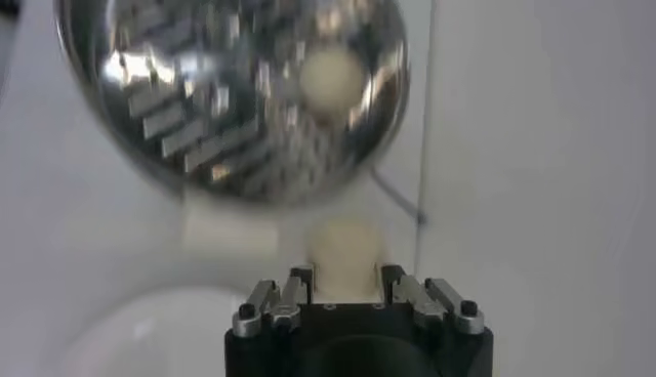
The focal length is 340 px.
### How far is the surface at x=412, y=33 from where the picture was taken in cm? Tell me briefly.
About 62.9 cm.

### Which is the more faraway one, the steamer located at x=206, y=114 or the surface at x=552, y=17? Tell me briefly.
The surface at x=552, y=17, by depth.

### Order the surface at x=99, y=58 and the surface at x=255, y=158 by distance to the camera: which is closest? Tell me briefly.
I'd say the surface at x=99, y=58.

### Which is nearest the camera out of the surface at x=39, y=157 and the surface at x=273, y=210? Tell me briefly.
The surface at x=273, y=210 is nearer the lens.

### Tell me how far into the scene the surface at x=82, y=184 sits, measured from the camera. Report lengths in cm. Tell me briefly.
It's roughly 41.0 cm from the lens.

